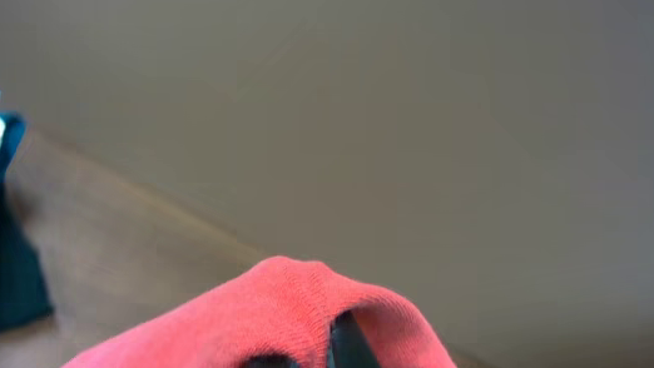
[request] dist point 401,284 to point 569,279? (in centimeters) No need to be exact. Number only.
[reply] 29
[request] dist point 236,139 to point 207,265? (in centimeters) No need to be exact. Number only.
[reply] 22
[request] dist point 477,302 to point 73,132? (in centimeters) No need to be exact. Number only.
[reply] 77
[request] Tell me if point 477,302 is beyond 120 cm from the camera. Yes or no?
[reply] No
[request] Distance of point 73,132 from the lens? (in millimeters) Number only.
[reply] 630
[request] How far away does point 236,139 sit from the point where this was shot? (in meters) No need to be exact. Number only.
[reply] 0.61
